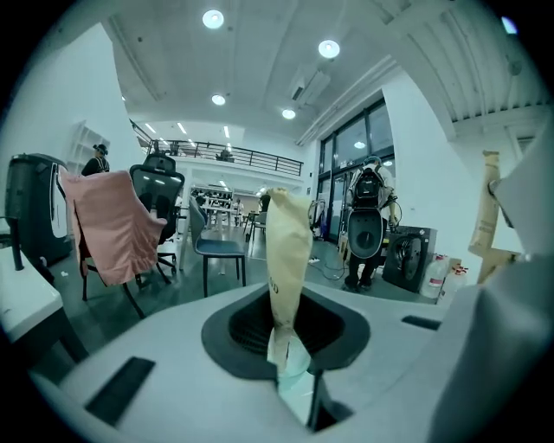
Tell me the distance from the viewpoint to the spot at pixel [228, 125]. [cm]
Around 512.0 cm
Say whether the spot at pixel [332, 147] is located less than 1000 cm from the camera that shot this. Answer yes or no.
Yes
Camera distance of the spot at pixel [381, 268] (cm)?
Around 181.5 cm
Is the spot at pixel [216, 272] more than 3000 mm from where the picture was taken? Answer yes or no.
No
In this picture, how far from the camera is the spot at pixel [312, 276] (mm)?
Around 1651 mm
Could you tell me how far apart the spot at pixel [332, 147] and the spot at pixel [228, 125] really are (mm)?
Around 4760 mm
